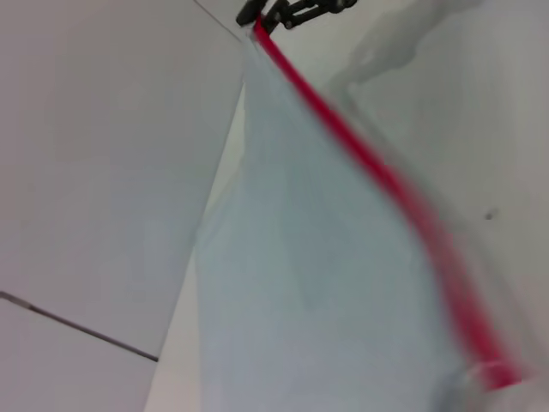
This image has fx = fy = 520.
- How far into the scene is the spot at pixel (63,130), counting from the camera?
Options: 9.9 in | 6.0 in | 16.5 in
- 16.5 in
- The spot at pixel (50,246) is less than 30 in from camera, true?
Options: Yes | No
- Yes
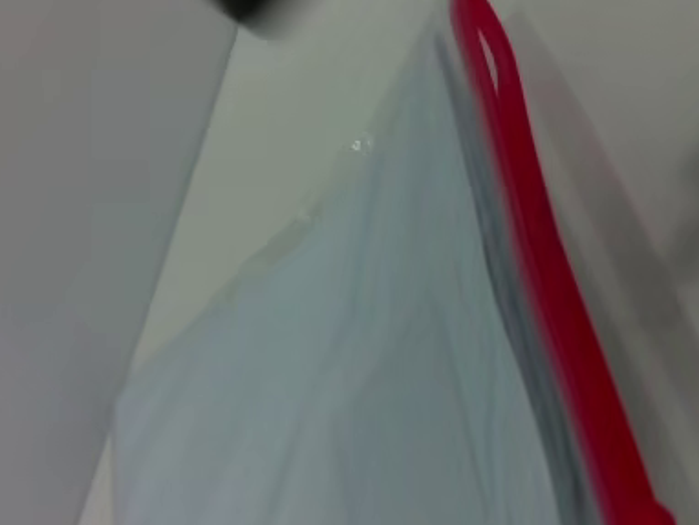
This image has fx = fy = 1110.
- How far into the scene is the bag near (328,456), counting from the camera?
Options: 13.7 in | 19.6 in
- 13.7 in
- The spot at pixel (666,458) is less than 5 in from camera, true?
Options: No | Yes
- No
